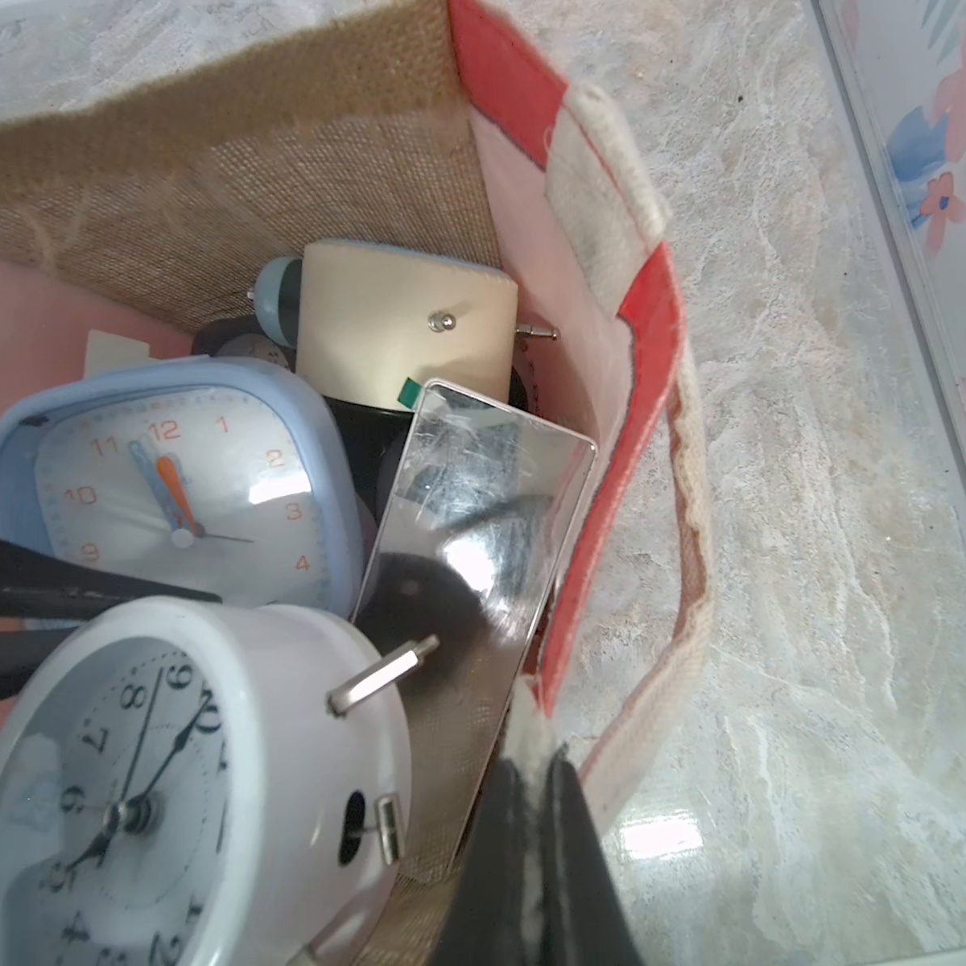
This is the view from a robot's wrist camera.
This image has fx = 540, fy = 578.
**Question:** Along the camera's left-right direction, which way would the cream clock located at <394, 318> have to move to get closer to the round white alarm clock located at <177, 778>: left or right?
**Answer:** Left

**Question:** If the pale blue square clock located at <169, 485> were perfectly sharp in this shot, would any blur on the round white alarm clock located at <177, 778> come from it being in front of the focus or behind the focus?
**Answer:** In front of the focus

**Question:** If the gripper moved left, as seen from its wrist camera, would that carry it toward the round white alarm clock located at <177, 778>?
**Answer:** Yes

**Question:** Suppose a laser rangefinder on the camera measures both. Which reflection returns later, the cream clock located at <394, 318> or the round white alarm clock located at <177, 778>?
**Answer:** The cream clock

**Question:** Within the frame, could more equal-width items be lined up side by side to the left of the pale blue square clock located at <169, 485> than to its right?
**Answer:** No

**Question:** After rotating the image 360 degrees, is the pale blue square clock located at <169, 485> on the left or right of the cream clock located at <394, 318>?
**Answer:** Left

